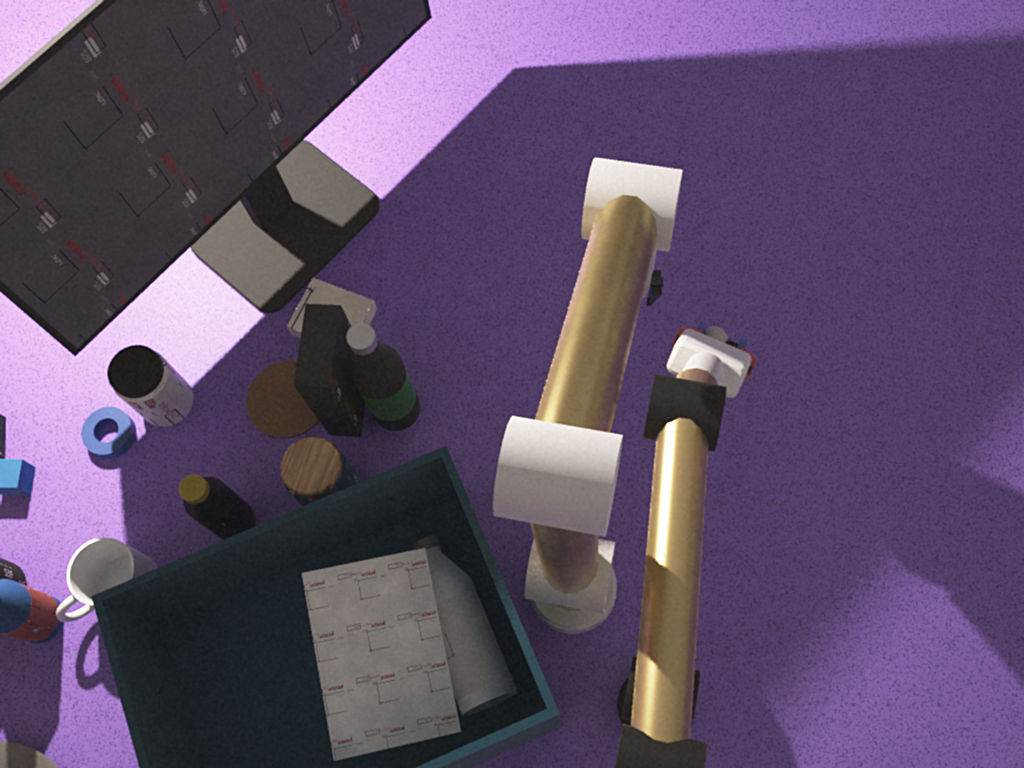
The jar at [150, 385] and the bottle at [216, 506] sit about 0.6 feet from each other.
distance from the box at [329, 371] to the block at [16, 477] is roughly 1.5 feet
The jar at [150, 385] appears at a camera distance of 4.3 feet.
